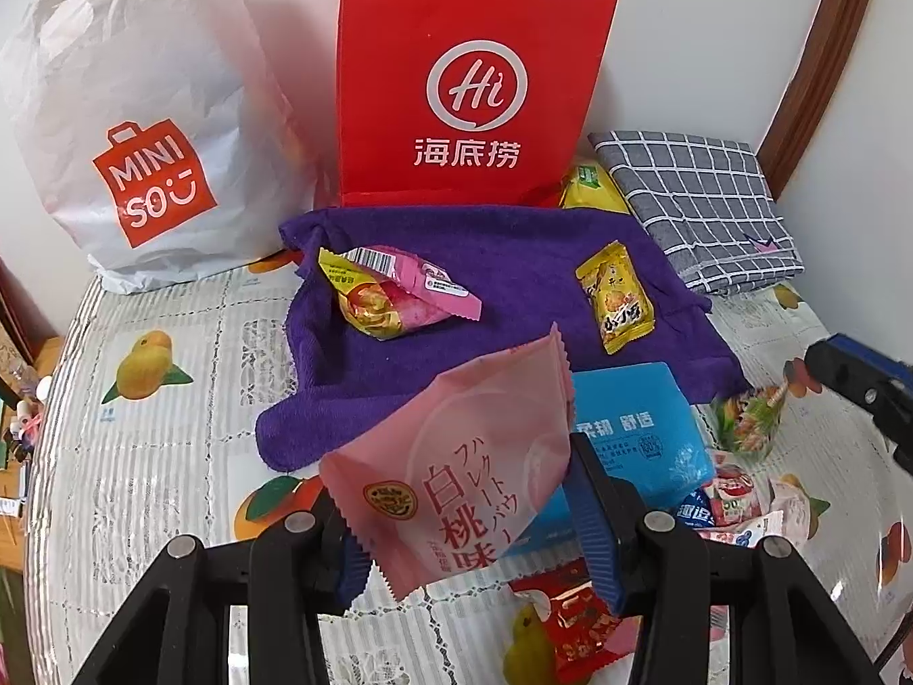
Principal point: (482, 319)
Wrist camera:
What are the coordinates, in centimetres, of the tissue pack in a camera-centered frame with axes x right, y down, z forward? 8.7, 5.5, 21.4
